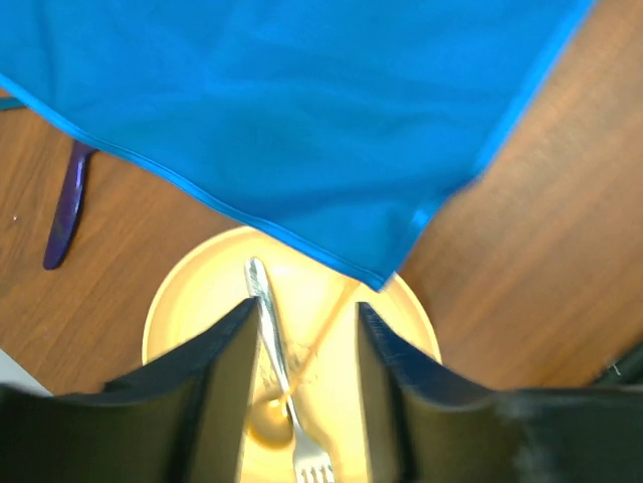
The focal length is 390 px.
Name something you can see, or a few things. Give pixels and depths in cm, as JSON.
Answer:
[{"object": "purple plastic utensil", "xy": [63, 211], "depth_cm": 28.6}, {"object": "round yellow plate", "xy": [176, 303], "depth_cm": 26.6}]

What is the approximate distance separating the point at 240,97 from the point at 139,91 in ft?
0.237

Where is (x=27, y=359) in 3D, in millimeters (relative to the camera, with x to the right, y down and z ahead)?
(-247, 94, 318)

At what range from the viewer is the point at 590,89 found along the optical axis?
22.7 cm

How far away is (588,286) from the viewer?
244mm

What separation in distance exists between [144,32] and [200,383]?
0.869 ft

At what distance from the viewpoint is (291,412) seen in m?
0.265

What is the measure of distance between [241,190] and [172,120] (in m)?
0.067

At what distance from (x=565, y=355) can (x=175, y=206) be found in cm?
28.3

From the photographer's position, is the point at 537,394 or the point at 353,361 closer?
the point at 537,394

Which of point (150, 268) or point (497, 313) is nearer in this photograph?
point (497, 313)

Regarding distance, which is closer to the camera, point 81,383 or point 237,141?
point 237,141

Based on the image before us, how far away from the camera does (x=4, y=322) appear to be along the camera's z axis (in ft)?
1.036

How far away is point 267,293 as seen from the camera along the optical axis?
10.35 inches

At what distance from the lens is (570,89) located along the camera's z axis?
229 mm

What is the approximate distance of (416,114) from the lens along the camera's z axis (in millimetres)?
243

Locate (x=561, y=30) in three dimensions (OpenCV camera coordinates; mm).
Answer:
(134, -123, 222)

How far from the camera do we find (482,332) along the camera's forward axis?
0.259 metres
